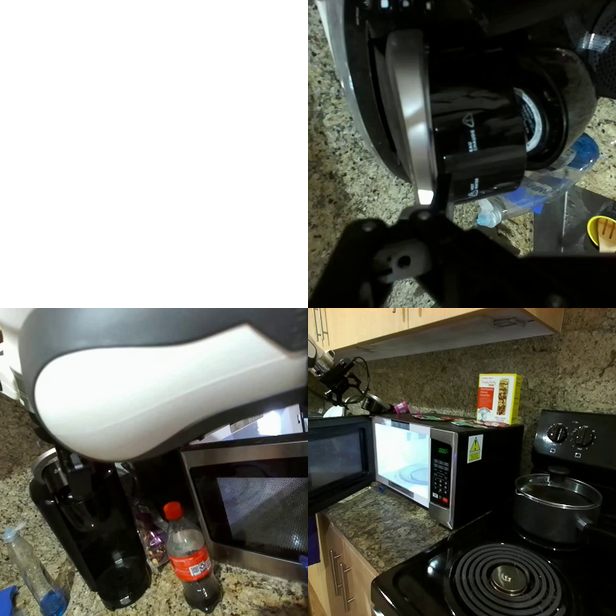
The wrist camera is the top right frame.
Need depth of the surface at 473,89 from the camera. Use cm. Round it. ~20 cm
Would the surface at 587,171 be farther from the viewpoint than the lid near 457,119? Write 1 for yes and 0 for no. 1
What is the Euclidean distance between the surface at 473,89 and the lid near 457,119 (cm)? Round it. ~2 cm
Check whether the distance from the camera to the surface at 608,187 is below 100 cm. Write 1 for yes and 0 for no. 1
